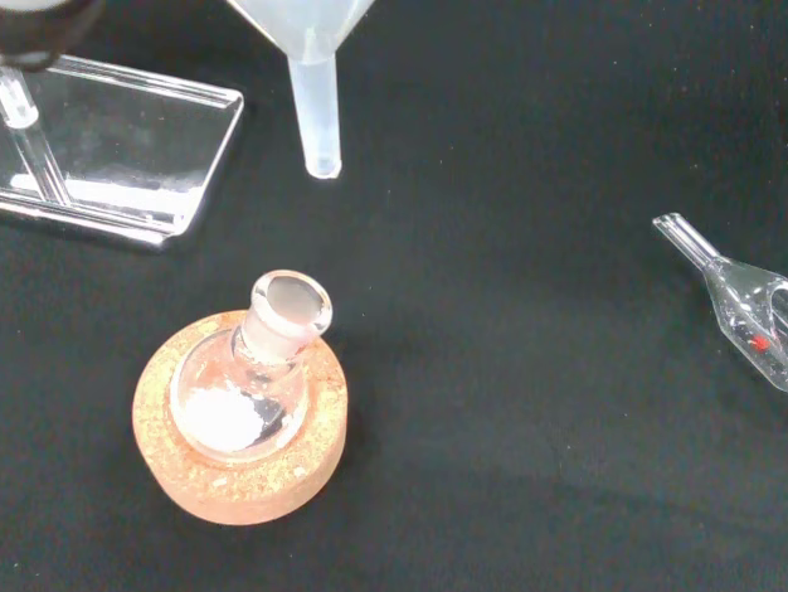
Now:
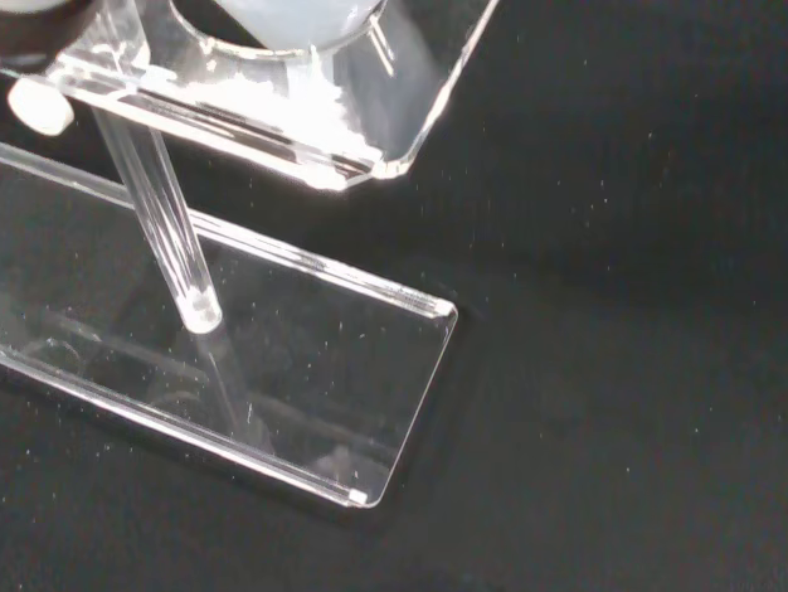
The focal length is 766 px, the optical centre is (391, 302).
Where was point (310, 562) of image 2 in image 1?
[126, 277]
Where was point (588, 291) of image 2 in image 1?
[354, 81]
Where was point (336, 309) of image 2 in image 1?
[139, 103]
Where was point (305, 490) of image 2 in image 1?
[118, 230]
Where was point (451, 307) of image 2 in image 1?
[238, 95]
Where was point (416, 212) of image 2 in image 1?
[207, 33]
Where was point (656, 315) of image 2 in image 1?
[408, 93]
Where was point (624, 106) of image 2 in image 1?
out of view
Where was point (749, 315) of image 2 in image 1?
[480, 89]
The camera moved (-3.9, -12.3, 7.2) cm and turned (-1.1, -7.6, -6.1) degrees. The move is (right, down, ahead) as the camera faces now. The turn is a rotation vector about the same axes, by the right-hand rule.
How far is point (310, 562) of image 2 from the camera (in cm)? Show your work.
In image 1: (126, 277)
Lens distortion: small
With the camera's turn undone = (126, 277) rotated by (1.1, 7.6, 6.1) degrees = (240, 242)
Parallax in y = 242 - 562 = -320 px
Pixels from centre = 242 - 302 = -60 px
Depth = (focal length * move down - pixels from centre * move ahead) / parallax = (766 * (-12.3) - (-60) * 7.2) / (-320) = (-9421.8 - (-432)) / (-320) = -8989.8 / (-320) = 28.1 cm
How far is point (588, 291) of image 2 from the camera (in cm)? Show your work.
In image 1: (354, 81)
Lens distortion: small
With the camera's turn undone = (354, 81) rotated by (1.1, 7.6, 6.1) degrees = (480, 67)
Parallax in y = 67 - 291 = -224 px
Pixels from centre = 67 - 302 = -235 px
Depth = (focal length * move down - pixels from centre * move ahead) / parallax = (766 * (-12.3) - (-235) * 7.2) / (-224) = (-9421.8 - (-1692)) / (-224) = -7729.8 / (-224) = 34.5 cm
